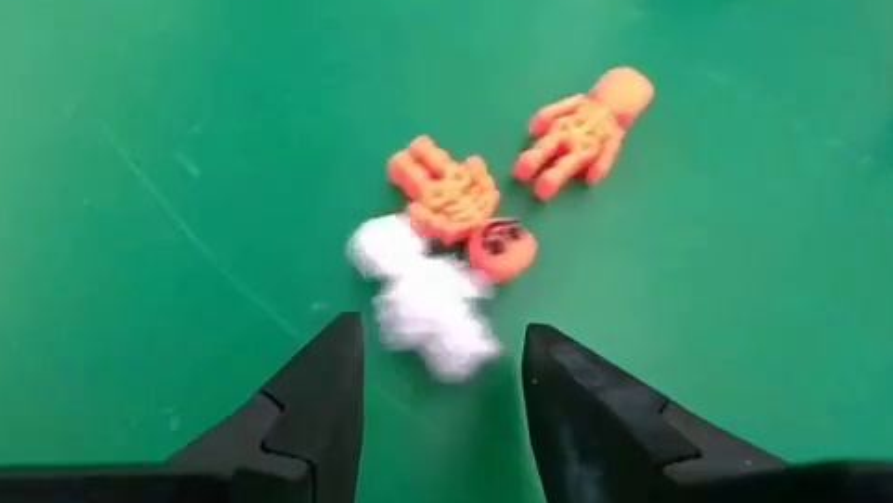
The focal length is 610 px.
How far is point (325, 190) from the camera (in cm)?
13.6
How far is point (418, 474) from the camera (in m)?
0.114
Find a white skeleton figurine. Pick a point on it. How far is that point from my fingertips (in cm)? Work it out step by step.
Where the fingertips would meet: pixel (441, 349), depth ≈ 10.9 cm
White skeleton figurine: pixel (431, 322), depth ≈ 11.7 cm
Forward = object depth − fingertip depth = 11.7 − 10.9 = 0.8 cm
Right of the fingertips ≈ -0.1 cm
Down from the fingertips ≈ -0.4 cm
Distance = √(forward² + right² + down²) = √(0.8² + (-0.1)² + (-0.4)²) = 0.9 cm
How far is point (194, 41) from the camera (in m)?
0.150
